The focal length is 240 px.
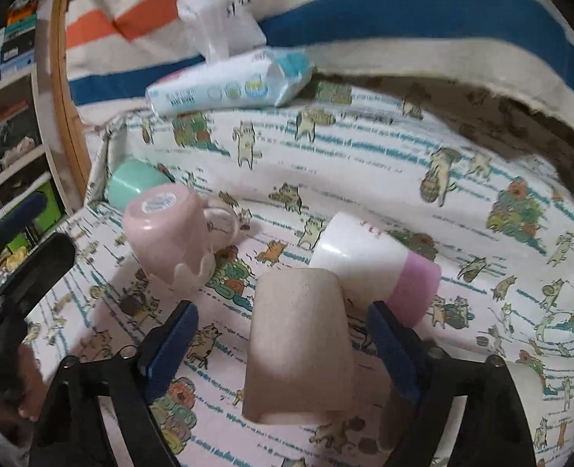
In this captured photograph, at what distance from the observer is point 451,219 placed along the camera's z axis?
0.188 meters

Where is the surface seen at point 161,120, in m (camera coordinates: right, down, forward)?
(-0.180, -0.165, 0.282)

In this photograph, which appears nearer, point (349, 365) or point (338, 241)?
point (349, 365)

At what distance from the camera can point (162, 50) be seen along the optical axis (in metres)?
0.263

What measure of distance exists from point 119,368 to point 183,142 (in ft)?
0.994

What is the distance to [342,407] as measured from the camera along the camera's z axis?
0.092m

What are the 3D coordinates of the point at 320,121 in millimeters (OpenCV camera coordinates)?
(32, -106, 207)

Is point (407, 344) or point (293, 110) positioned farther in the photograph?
point (293, 110)

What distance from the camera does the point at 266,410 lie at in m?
0.092

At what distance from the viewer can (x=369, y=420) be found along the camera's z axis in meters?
0.130

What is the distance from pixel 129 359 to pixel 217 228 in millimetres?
228

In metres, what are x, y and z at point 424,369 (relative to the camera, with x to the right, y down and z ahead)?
(0.047, 0.045, 0.061)

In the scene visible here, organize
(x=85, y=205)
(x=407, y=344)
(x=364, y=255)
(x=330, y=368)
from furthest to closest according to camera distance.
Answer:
(x=85, y=205) → (x=364, y=255) → (x=330, y=368) → (x=407, y=344)

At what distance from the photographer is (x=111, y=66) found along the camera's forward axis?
246 mm

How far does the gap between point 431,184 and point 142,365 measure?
23.4cm

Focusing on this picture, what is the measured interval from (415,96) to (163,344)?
367 mm

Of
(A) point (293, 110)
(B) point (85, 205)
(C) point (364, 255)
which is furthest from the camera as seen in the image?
(B) point (85, 205)

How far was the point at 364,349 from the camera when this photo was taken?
0.593 ft

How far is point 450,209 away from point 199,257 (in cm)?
24.3

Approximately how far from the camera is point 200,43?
22.2 centimetres

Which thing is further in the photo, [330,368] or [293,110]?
[293,110]

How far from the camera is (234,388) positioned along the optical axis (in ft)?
0.507

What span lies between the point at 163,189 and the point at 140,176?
14.8 cm
